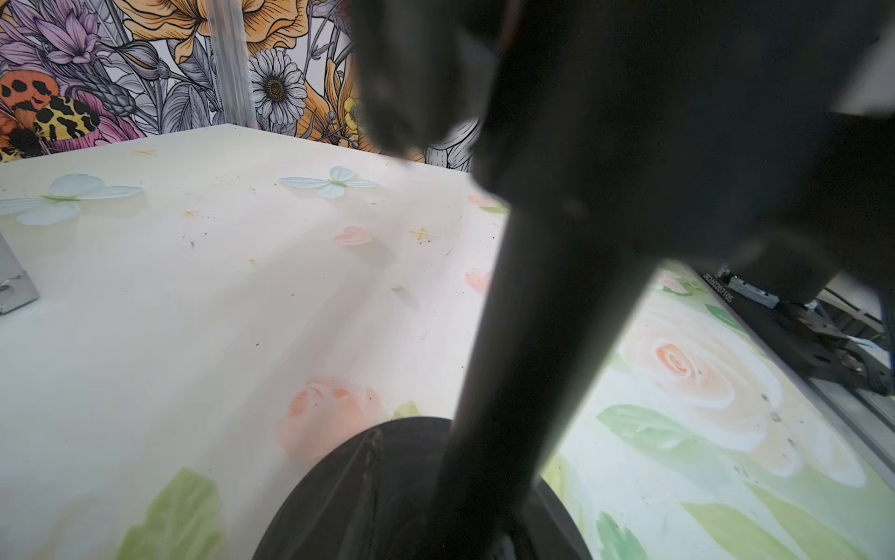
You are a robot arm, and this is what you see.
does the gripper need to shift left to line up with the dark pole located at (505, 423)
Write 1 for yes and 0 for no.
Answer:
0
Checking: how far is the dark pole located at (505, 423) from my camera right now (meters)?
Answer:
Roughly 0.048 m.
